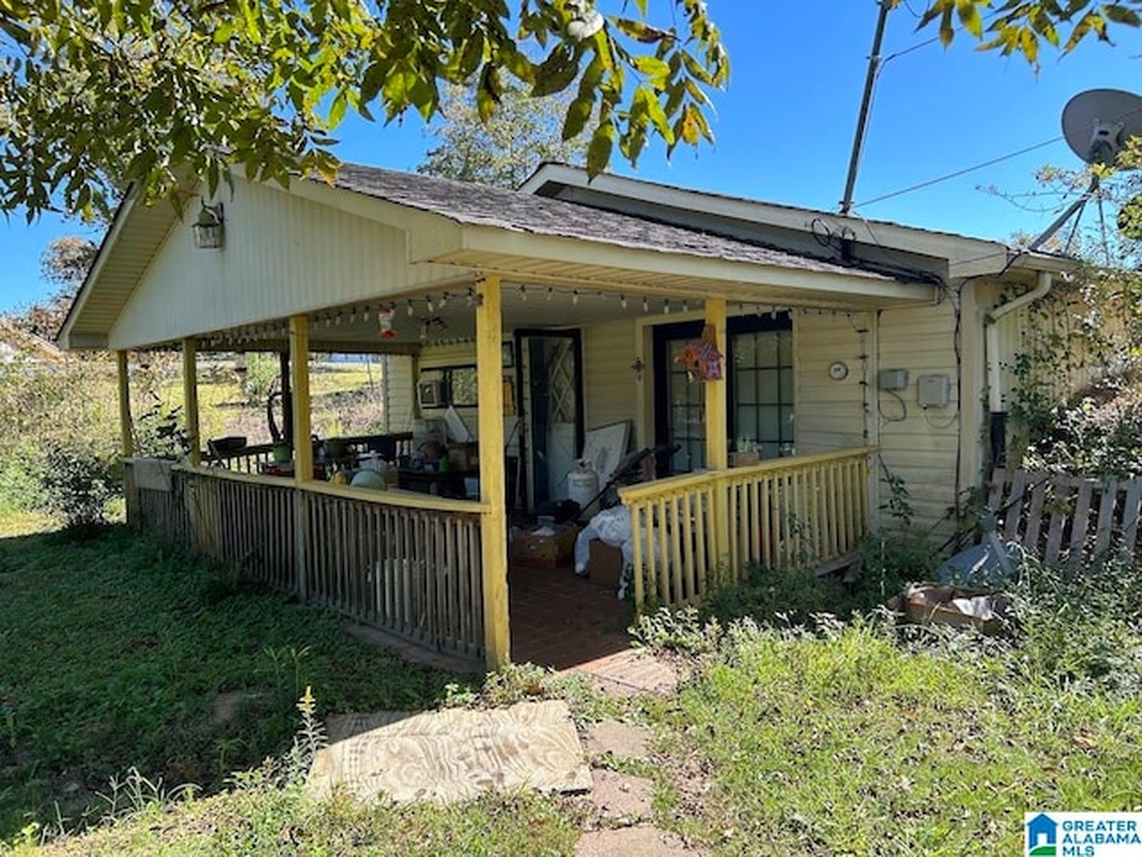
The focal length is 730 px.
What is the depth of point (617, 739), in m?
3.47
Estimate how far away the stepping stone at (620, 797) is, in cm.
299.4
